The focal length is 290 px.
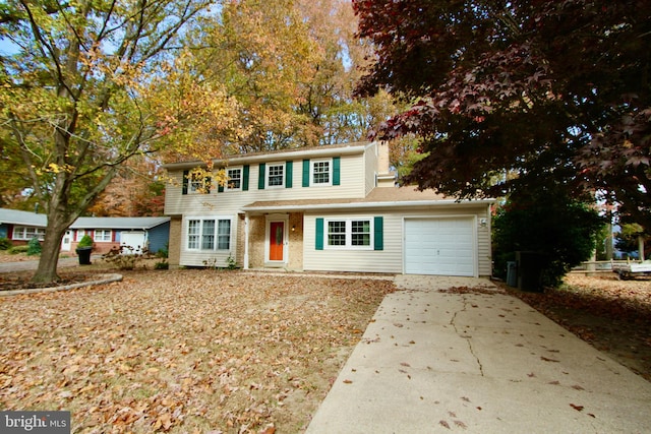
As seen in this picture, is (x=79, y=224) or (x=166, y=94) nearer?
(x=166, y=94)

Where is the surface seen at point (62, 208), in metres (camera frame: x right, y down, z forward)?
(-7.94, -0.25, 8.85)

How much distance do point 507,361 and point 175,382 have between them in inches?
144

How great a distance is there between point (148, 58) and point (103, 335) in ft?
32.7

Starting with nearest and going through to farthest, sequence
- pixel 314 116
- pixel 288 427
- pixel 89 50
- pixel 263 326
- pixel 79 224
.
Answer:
1. pixel 288 427
2. pixel 263 326
3. pixel 89 50
4. pixel 314 116
5. pixel 79 224

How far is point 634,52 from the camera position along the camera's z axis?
10.8 feet

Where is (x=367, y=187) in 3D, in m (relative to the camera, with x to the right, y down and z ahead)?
(1.79, -1.25, 12.45)

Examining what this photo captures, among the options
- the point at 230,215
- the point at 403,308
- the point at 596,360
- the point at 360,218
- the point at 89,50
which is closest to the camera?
the point at 596,360

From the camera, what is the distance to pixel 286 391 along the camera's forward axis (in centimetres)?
281

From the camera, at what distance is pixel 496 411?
2398mm

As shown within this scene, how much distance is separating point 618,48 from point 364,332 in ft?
15.2

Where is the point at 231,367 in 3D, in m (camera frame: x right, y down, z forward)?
(-1.07, 1.71, 3.33)

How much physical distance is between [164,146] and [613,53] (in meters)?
10.7

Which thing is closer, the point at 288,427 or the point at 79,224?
the point at 288,427

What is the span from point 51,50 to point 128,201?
25.9 metres

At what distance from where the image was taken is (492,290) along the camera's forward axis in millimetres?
7754

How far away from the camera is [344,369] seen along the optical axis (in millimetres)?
3189

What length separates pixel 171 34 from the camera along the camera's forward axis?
33.5 ft

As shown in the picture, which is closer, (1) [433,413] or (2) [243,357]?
(1) [433,413]

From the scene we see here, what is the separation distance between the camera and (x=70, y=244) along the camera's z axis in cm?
2709

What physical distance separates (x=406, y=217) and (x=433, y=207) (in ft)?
3.28

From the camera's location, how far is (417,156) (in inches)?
787

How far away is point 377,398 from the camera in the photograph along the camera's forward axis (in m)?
2.59
